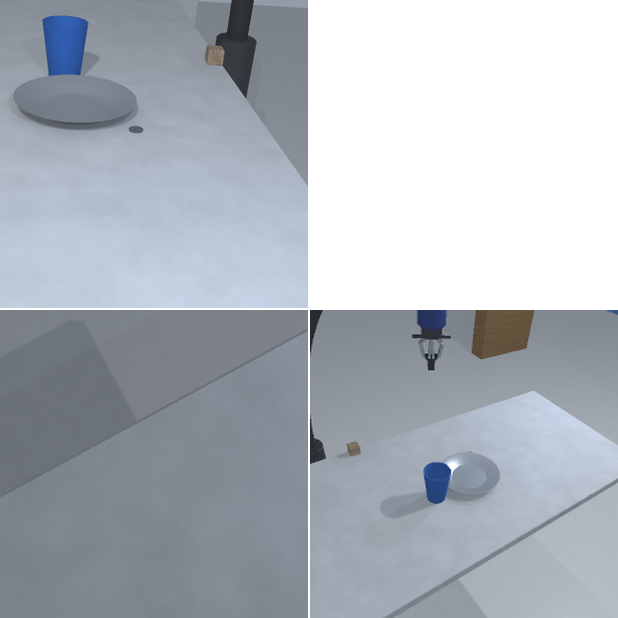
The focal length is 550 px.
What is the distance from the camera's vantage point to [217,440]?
1.472 ft

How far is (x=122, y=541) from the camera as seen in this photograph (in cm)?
44.1

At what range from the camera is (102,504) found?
0.44m

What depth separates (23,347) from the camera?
1.28 m

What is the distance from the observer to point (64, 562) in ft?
1.44

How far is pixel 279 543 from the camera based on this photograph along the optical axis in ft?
1.46
